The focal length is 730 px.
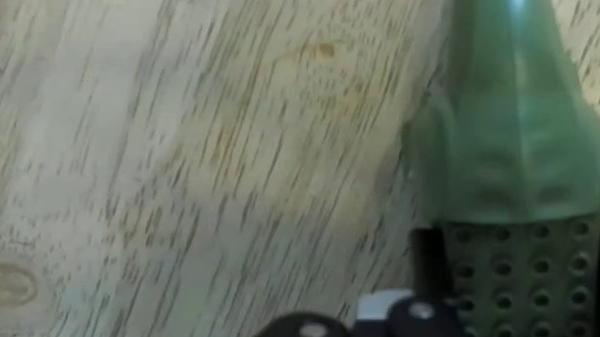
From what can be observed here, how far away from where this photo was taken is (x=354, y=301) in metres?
0.210

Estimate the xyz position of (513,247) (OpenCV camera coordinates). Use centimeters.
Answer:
(4.4, 1.6, 14.7)

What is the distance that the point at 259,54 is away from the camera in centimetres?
19.3

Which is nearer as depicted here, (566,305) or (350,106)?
(566,305)

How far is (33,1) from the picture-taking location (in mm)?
190

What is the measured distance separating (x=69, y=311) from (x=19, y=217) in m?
0.029

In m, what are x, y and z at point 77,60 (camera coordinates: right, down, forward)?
(-0.055, -0.027, 0.192)

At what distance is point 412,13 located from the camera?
0.191m

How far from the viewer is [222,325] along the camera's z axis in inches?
8.27

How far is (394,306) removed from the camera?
0.127 metres

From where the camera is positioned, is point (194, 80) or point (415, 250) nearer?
point (415, 250)

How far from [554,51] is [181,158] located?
10.0 cm

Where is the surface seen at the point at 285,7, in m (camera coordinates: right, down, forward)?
(-0.003, -0.041, 0.190)

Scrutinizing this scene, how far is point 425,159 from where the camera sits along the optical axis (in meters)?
0.159

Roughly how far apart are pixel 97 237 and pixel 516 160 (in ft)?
0.380

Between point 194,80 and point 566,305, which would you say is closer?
point 566,305

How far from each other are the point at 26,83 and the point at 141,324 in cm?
7.1

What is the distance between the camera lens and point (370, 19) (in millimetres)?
191

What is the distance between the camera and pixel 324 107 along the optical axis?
0.644 feet

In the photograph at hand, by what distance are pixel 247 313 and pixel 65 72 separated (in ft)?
0.264

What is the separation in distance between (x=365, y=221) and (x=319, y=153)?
0.024m
